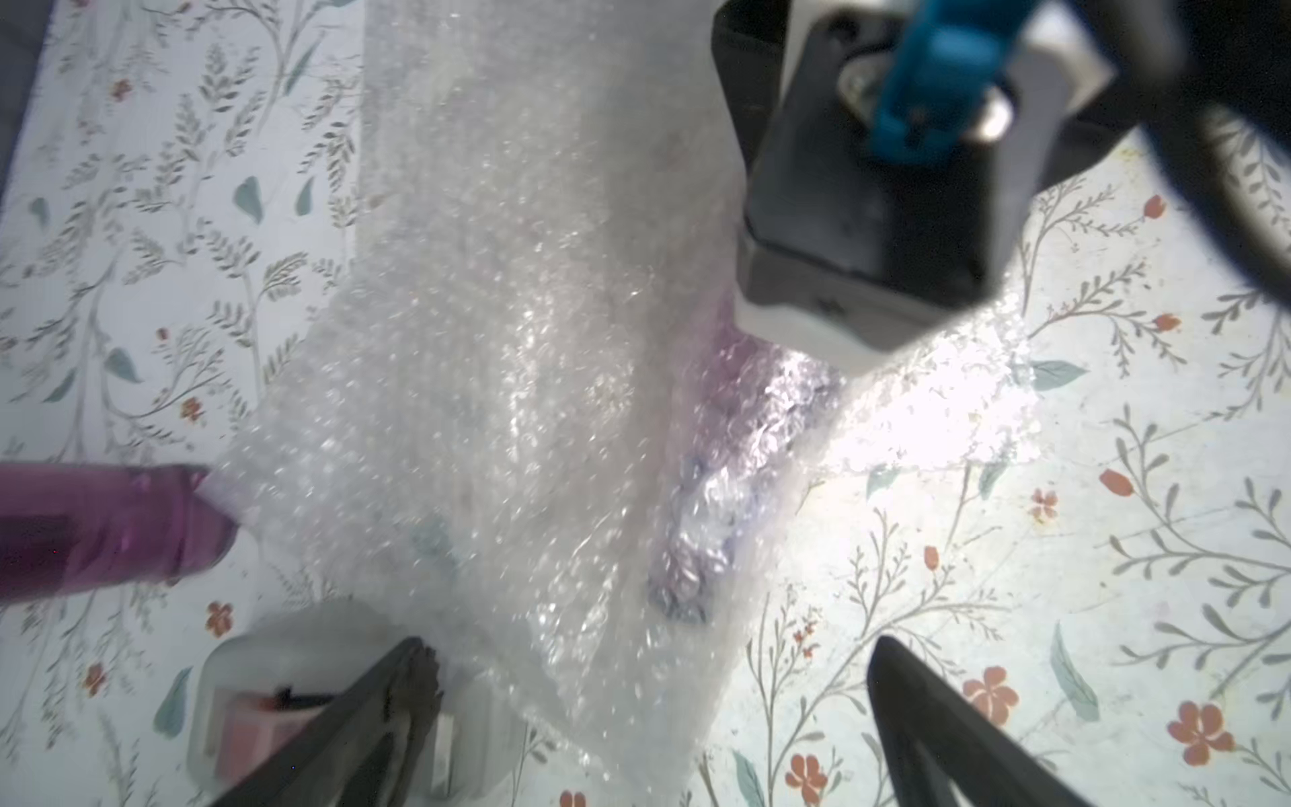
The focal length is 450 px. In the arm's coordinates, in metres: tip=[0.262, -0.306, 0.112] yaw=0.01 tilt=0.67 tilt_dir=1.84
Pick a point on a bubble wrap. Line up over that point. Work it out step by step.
Bubble wrap: pixel (526, 446)
Going straight down, the gripper lands at: (692, 573)
Gap right in the image ≈ -0.076 m
Gap up in the image ≈ 0.051 m
Image right, in the arm's axes = (cos(yaw), sin(yaw)) = (cos(0.01), sin(0.01)) = (1.000, 0.010)
Image up, in the arm's axes = (-sin(yaw), cos(yaw)) = (-0.010, 1.000)
Move = gap right × image right + gap up × image up = -0.076 × (1.000, 0.010) + 0.051 × (-0.010, 1.000) = (-0.077, 0.050) m
Goal = tip + move = (0.262, -0.306) + (-0.077, 0.050) = (0.185, -0.256) m
Distance to move = √((-0.077)² + 0.050²) = 0.092 m
Lined up already (within 0.02 m)? 0.092 ≥ 0.02, so no
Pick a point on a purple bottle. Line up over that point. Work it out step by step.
Purple bottle: pixel (114, 519)
Going straight down, the gripper lands at: (692, 573)
Gap right in the image ≈ -0.251 m
Gap up in the image ≈ 0.021 m
Image right, in the arm's axes = (cos(yaw), sin(yaw)) = (cos(0.01), sin(0.01)) = (1.000, 0.010)
Image up, in the arm's axes = (-sin(yaw), cos(yaw)) = (-0.010, 1.000)
Move = gap right × image right + gap up × image up = -0.251 × (1.000, 0.010) + 0.021 × (-0.010, 1.000) = (-0.251, 0.018) m
Goal = tip + move = (0.262, -0.306) + (-0.251, 0.018) = (0.011, -0.288) m
Distance to move = √((-0.251)² + 0.018²) = 0.252 m
Lined up already (within 0.02 m)? 0.252 ≥ 0.02, so no
